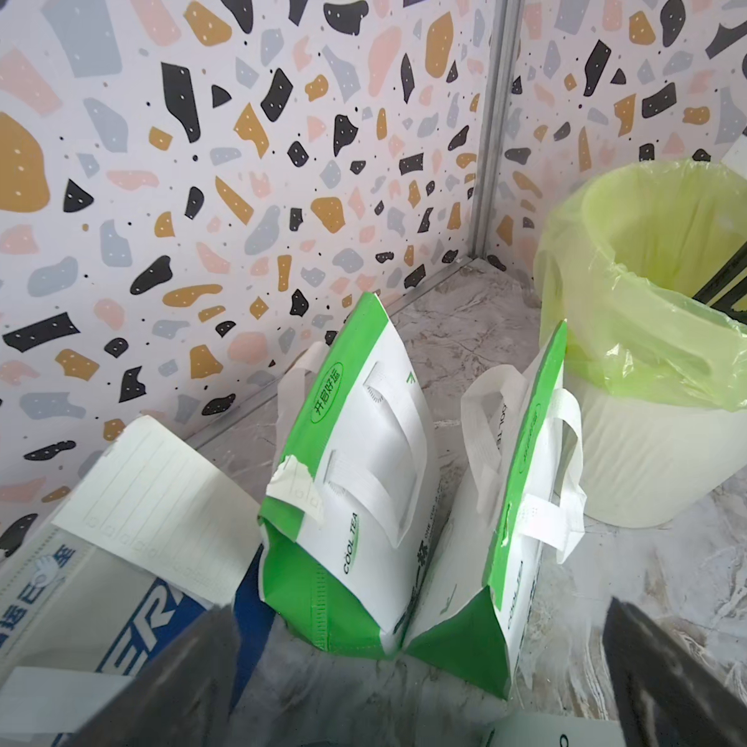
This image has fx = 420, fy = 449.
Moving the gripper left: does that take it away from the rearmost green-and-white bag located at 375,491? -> no
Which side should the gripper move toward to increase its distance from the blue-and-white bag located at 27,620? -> right
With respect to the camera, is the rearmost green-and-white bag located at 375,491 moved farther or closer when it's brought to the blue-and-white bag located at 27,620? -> closer
